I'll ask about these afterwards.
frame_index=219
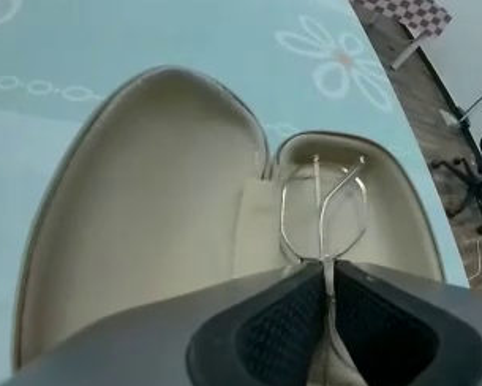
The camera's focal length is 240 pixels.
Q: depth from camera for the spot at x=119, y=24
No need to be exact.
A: 16 centimetres
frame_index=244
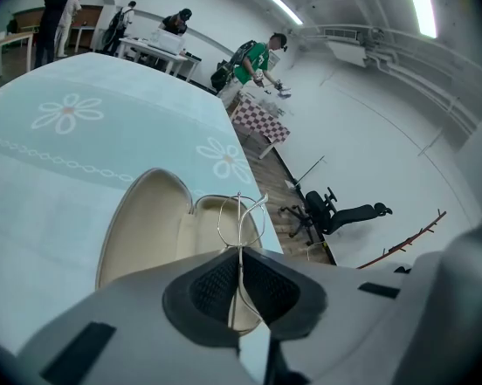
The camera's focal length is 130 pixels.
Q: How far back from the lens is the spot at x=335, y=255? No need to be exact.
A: 179 centimetres
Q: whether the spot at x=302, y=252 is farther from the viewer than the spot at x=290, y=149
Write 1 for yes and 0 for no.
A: 0
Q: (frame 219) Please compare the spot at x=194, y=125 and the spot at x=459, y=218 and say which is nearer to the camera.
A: The spot at x=194, y=125
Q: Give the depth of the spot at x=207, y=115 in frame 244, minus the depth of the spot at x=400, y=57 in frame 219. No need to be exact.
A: -115 centimetres
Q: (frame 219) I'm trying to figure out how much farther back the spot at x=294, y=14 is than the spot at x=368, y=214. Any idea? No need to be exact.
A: 10 centimetres
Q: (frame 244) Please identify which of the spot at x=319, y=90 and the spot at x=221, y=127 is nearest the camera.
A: The spot at x=221, y=127
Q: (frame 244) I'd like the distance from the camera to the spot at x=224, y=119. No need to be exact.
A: 47 centimetres
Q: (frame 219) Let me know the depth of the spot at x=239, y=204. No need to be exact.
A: 14 centimetres
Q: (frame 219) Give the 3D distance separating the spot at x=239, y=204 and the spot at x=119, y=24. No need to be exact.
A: 17 centimetres
